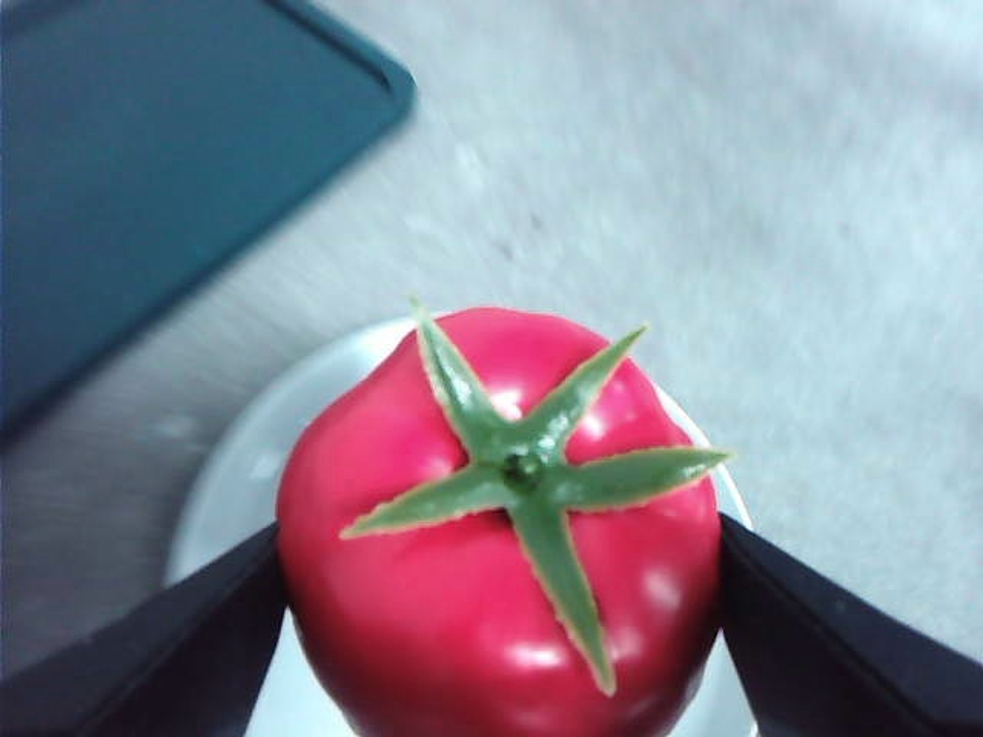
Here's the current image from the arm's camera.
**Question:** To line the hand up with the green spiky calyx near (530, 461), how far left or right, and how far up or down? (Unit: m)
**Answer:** 0.003 metres right and 0.017 metres up in the gripper's own frame.

